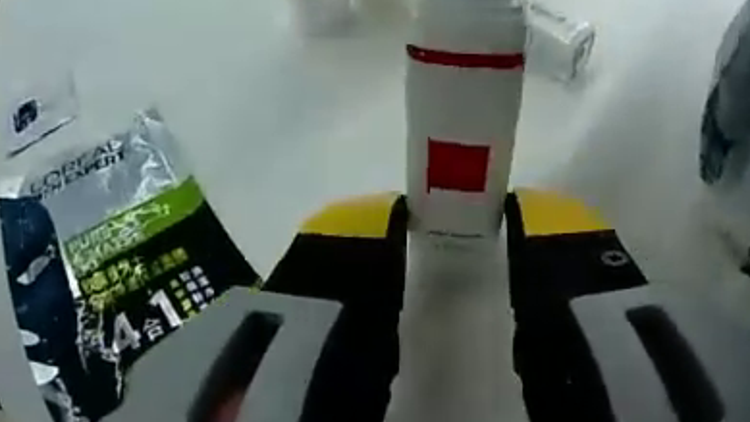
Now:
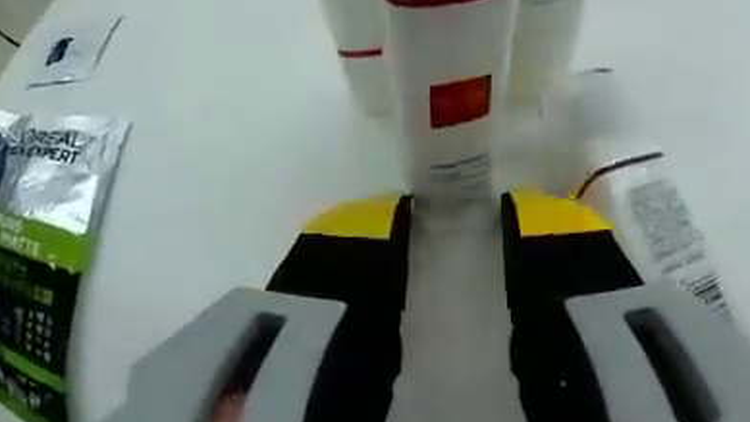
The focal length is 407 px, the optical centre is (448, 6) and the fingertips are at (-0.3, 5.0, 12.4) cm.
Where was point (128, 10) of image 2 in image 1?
[73, 64]
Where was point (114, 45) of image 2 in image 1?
[84, 85]
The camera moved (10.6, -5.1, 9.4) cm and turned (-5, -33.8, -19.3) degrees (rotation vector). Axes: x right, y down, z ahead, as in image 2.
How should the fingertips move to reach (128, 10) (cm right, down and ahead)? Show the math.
Same point in image 1: (73, 64)
Lens distortion: too large to triangulate
Depth by eye ≈ 21.0 cm
Right of the camera ≈ -21.4 cm
Down from the camera ≈ 0.3 cm
Offset = (right, down, depth) − fingertips = (-21.4, 0.3, 21.0) − (-0.3, 5.0, 12.4) = (-21.1, -4.7, 8.6) cm
Is that point where the fingertips would close? no
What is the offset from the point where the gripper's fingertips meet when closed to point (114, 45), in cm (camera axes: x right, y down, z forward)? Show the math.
Same point in image 1: (84, 85)
Lens distortion: large, but it mostly cancels out here
Without the rotation = (84, 85) rotated by (5, 33.8, 19.3) degrees = (389, -25)
Parallax in x = 389 − 114 = 275 px
Pixels from centre = 389 − 448 = -59 px
Depth = (focal length × move right − pixels from centre × move ahead) / parallax = (407 × 10.6 − (-59) × 9.4) / 275 = (4314.2 − (-554.6)) / 275 = 4868.8 / 275 = 17.7 cm
Right of the camera ≈ -19.5 cm
Down from the camera ≈ 2.3 cm
Offset = (right, down, depth) − fingertips = (-19.5, 2.3, 17.7) − (-0.3, 5.0, 12.4) = (-19.2, -2.7, 5.3) cm
Is that point where the fingertips would close? no
